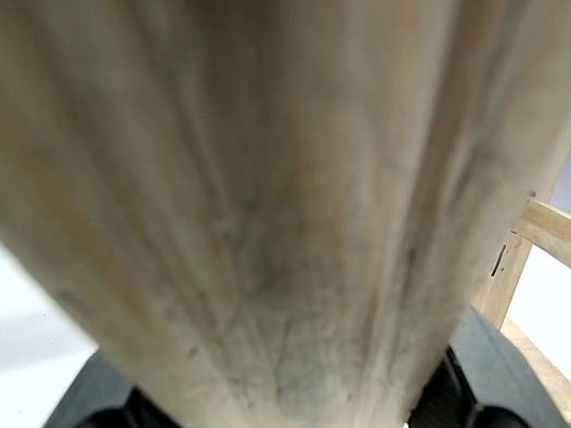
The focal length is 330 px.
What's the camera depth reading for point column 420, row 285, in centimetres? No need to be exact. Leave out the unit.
6
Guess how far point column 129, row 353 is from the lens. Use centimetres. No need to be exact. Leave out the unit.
6
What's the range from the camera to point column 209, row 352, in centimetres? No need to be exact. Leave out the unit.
6
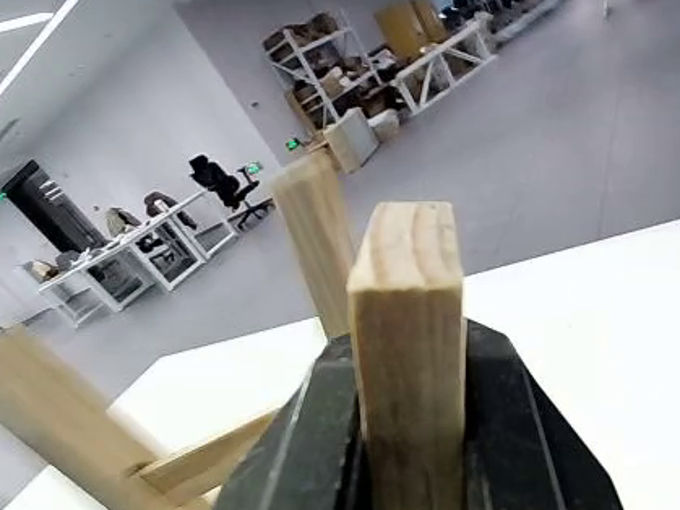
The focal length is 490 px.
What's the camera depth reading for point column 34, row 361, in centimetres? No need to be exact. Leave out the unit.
27
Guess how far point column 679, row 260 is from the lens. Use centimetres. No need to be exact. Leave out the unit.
37
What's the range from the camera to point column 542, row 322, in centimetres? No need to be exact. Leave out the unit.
40
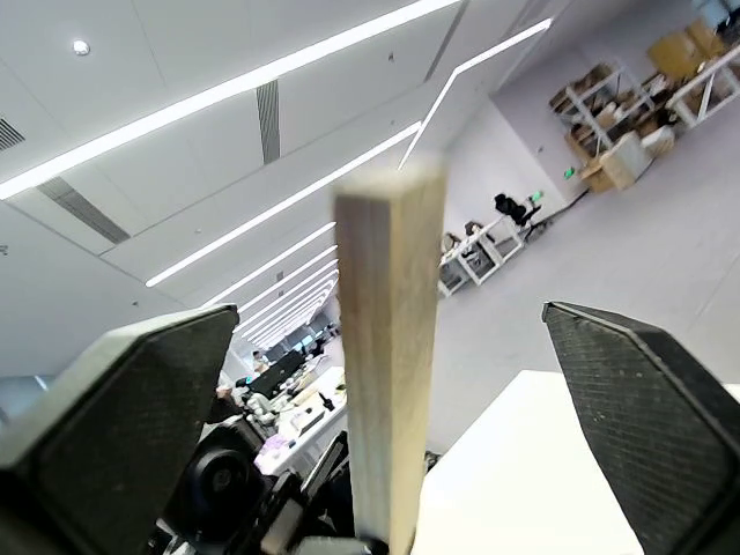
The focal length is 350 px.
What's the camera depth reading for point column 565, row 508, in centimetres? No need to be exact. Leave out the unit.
47
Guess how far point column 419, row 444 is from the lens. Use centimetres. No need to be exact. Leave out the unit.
10
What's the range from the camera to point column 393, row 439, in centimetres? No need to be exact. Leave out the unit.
8
